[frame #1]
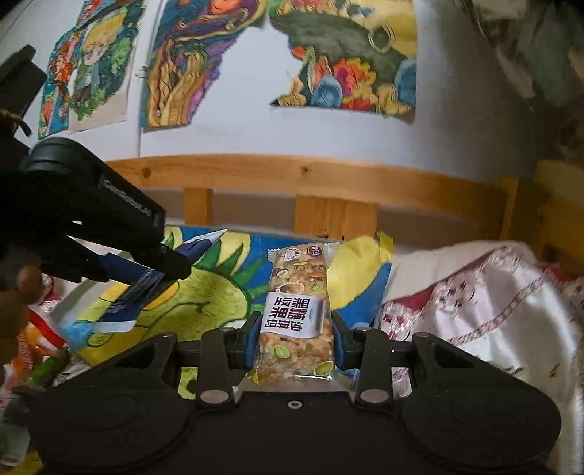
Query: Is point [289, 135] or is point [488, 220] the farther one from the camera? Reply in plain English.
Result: Point [289, 135] is further away.
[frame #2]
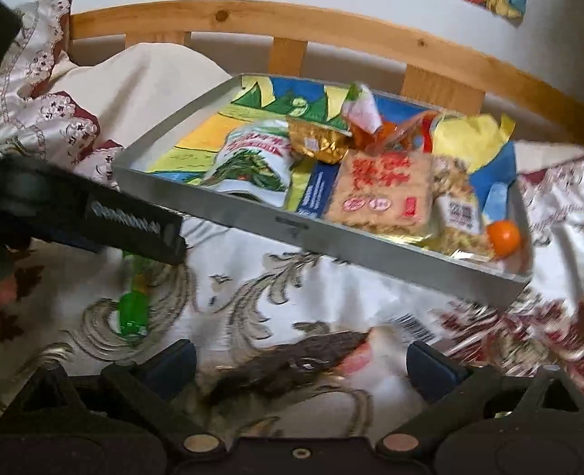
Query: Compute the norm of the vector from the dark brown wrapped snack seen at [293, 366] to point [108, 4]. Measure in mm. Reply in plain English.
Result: About 708 millimeters apart.
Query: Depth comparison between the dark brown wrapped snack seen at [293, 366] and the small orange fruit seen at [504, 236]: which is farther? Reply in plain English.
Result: The small orange fruit is deeper.
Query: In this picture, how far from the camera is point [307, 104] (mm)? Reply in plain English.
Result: Close to 408 millimeters.
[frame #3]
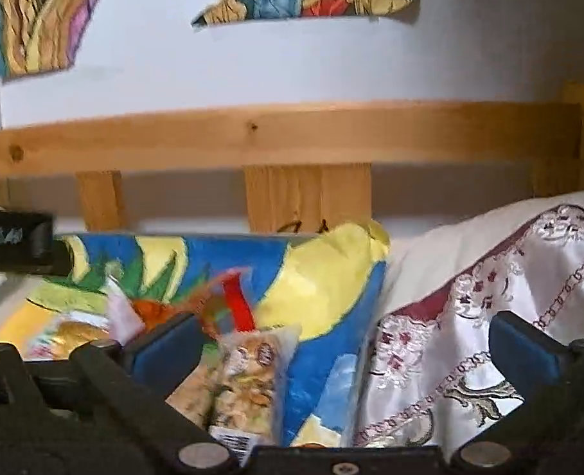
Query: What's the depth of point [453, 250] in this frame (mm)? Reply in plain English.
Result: 336 millimeters.
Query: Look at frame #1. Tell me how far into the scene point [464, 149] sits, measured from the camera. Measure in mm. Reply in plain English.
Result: 367 millimeters from the camera.
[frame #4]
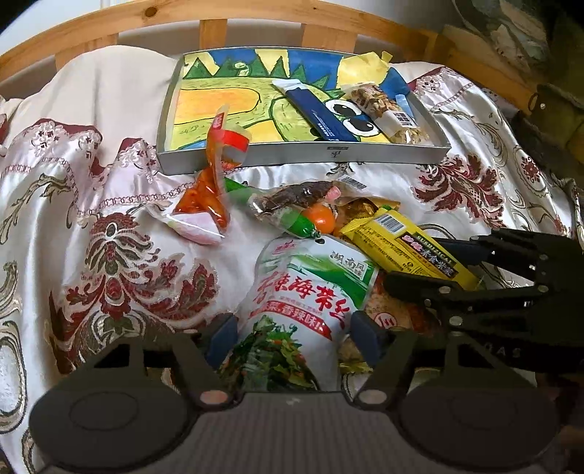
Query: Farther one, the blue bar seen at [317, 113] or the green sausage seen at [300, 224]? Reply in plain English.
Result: It's the blue bar.
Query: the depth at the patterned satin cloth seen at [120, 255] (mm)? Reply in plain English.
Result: Somewhere near 173 millimeters.
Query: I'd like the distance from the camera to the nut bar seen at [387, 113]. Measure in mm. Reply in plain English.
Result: It's about 307 millimeters away.
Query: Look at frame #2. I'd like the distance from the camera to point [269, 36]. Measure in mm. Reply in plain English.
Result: About 420 millimeters from the camera.
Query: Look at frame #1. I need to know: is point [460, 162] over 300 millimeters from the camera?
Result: yes
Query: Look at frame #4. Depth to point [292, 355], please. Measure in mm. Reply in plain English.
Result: Close to 125 millimeters.
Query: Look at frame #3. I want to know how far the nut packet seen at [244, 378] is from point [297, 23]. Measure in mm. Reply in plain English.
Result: Approximately 354 millimeters.
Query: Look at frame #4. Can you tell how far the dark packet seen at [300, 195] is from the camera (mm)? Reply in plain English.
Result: Looks like 221 millimeters.
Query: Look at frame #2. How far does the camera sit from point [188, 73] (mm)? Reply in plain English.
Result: 414 millimeters, roughly.
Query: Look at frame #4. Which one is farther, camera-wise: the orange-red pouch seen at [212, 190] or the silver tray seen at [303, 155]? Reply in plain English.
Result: The silver tray is further away.
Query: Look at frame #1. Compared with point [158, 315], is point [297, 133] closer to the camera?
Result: no
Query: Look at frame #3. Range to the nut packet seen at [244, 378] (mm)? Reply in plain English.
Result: The camera is 270 millimeters from the nut packet seen at [244, 378].
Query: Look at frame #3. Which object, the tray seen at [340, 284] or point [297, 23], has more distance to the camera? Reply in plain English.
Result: Farther: point [297, 23]
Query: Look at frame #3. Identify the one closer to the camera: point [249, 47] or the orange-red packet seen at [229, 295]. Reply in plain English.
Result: The orange-red packet seen at [229, 295], it seems.
